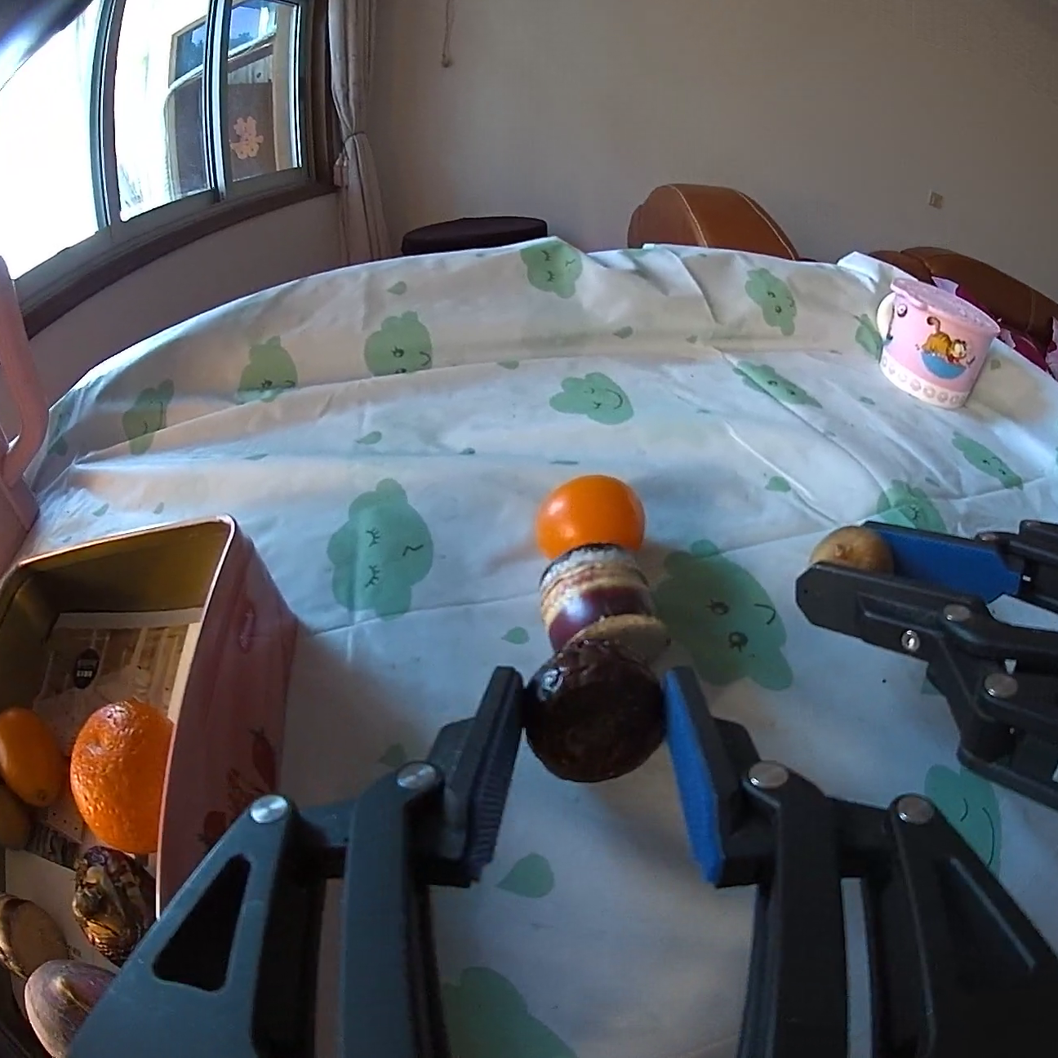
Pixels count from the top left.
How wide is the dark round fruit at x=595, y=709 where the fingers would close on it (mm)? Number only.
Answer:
34
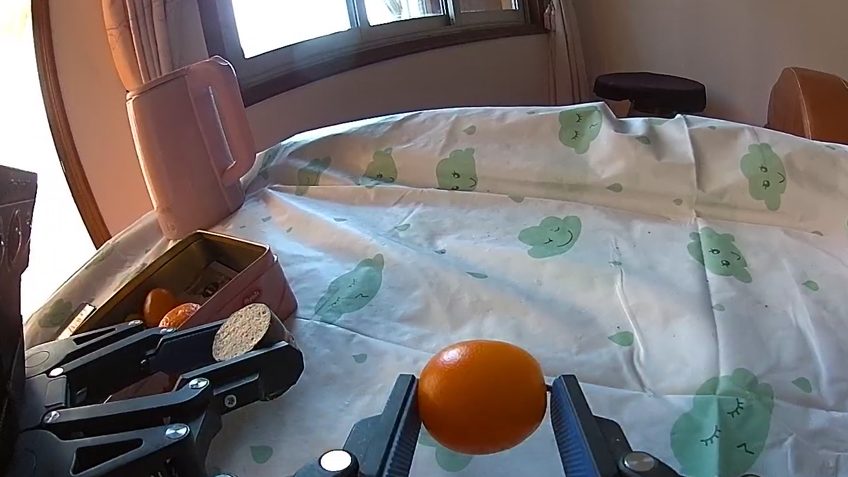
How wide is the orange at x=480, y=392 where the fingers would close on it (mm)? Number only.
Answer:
37
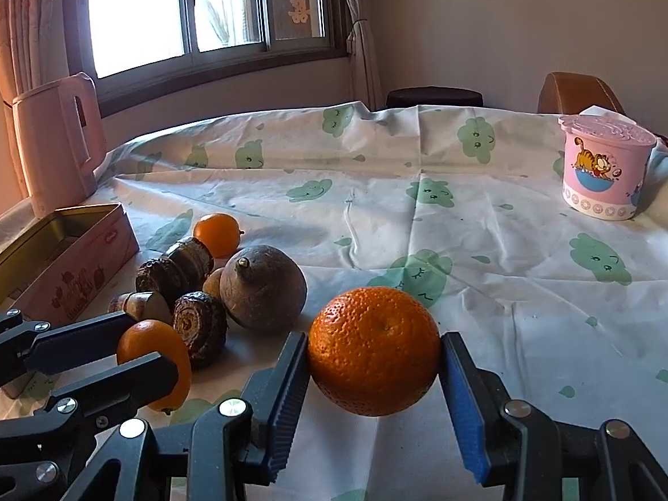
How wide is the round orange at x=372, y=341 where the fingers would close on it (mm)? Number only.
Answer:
43
